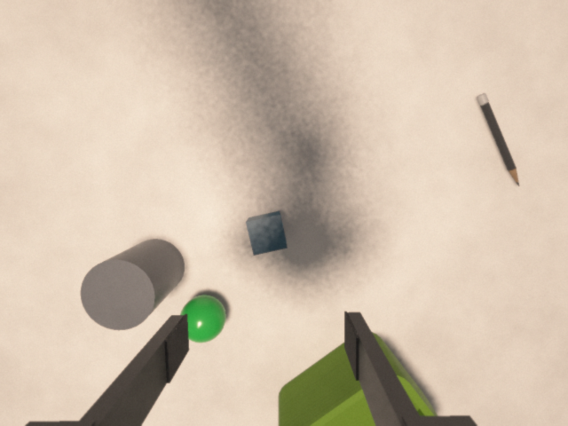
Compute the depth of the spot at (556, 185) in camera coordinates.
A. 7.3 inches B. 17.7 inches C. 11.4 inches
C. 11.4 inches

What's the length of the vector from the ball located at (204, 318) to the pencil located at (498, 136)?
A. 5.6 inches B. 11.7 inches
B. 11.7 inches

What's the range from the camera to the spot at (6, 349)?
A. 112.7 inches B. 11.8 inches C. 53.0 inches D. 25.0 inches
B. 11.8 inches

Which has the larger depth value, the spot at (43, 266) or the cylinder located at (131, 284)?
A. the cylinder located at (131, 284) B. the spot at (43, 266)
B. the spot at (43, 266)

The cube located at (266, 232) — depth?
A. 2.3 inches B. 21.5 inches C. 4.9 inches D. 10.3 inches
D. 10.3 inches

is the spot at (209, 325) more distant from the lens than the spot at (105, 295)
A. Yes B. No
A. Yes

